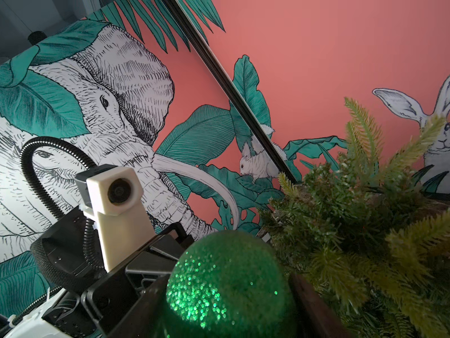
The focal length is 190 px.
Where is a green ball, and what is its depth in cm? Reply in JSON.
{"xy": [228, 295], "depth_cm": 6.5}
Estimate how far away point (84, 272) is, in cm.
18.6
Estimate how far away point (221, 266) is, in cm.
7.0
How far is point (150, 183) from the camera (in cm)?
67.5
